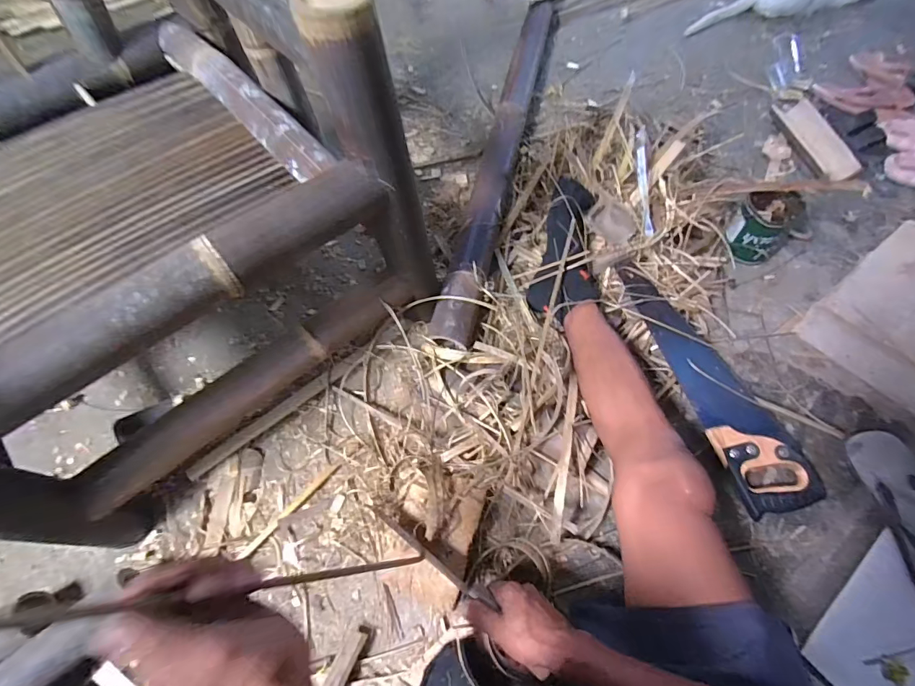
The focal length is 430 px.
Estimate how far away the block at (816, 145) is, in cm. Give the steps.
Endpoints: (784, 102), (849, 179)
Real size ≈ 22.5 cm
Size in the image = sqrt((849 - 784)^2 + (179 - 102)^2) = 101 px
Distance from the camera = focal length * real size / size in the image = 430 * 22.5 / 101 = 95.8 cm
